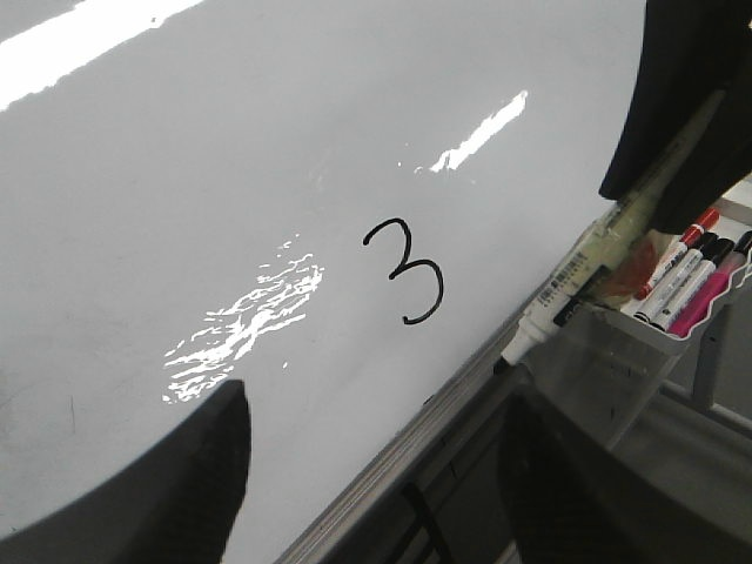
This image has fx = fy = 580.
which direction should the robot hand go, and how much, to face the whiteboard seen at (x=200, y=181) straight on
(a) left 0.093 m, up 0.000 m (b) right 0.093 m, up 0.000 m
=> a
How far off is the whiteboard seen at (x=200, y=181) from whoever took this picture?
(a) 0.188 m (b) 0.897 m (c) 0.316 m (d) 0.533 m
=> c
